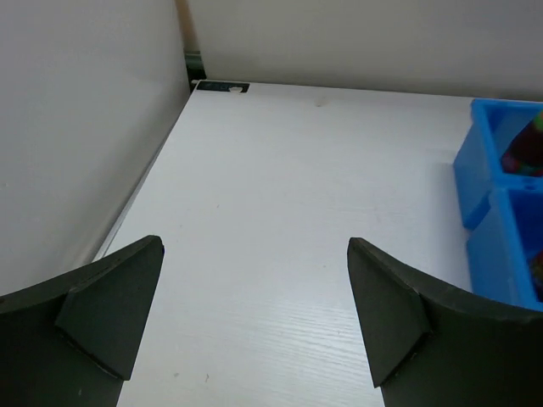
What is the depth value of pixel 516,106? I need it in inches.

17.3

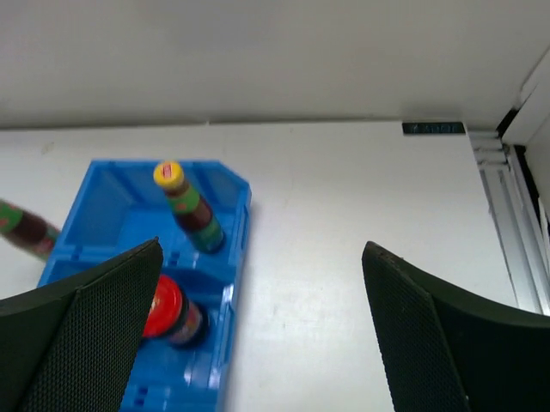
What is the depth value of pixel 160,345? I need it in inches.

18.6

